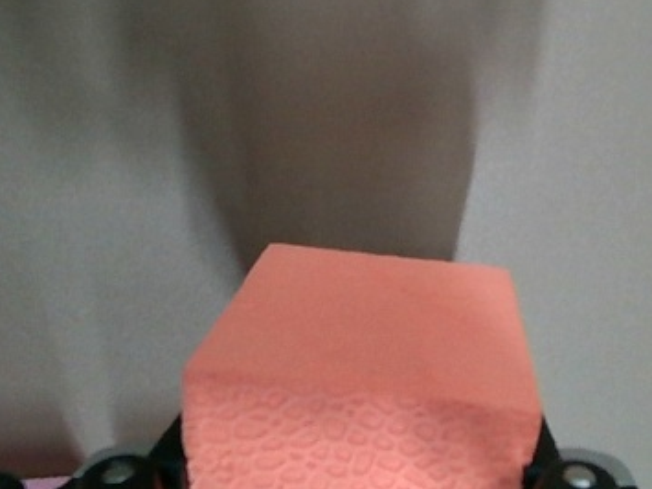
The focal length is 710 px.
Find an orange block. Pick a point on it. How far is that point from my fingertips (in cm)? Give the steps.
Where the fingertips would meet: pixel (368, 431), depth: about 16.4 cm
Orange block: pixel (364, 412), depth: about 11.5 cm
Ahead = object depth - fingertip depth = 11.5 - 16.4 = -4.9 cm
Right of the fingertips: about 0.2 cm
Down from the fingertips: about -2.2 cm
Straight-line distance = sqrt(ahead^2 + right^2 + down^2) = sqrt((-4.9)^2 + 0.2^2 + (-2.2)^2) = 5.4 cm
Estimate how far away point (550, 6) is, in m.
0.178
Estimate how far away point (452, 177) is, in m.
0.197
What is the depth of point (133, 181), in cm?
18.6
